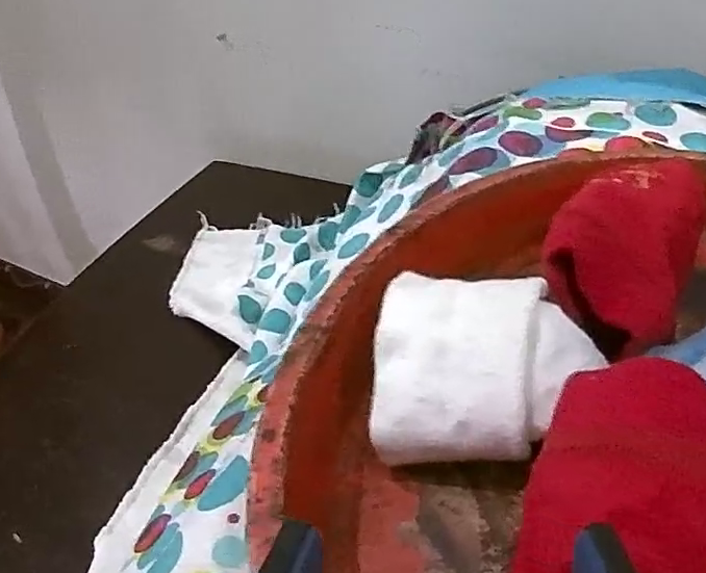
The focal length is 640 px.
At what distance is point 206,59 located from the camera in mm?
619

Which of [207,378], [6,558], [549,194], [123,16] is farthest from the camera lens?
[123,16]

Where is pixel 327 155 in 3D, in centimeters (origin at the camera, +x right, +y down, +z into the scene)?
(-2.7, -12.8, 61.8)

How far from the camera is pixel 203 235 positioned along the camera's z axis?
1.875 ft

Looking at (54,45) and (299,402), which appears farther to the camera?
(54,45)

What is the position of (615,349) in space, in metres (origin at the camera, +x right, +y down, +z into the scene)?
(0.085, 0.020, 0.194)

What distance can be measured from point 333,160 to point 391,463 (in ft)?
1.509

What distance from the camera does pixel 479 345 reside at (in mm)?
178

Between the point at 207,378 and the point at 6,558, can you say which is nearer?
the point at 6,558

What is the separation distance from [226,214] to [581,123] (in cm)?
36.7

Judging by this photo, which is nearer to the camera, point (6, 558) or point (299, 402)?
point (299, 402)

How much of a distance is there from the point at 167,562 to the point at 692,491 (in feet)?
0.520

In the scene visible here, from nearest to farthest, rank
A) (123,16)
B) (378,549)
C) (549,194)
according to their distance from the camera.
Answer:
(378,549), (549,194), (123,16)

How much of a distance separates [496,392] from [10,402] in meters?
0.424

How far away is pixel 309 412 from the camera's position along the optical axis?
0.618 feet

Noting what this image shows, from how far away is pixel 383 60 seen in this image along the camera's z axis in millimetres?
518

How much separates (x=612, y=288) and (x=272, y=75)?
47.5 centimetres

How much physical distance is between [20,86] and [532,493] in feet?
3.088

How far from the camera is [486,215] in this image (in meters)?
0.259

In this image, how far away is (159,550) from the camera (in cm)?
20.1

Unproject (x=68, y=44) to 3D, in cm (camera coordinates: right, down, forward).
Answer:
(-36.5, -31.1, 71.4)

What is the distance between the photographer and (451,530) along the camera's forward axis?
18.1cm

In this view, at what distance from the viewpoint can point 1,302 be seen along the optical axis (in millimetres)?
1248
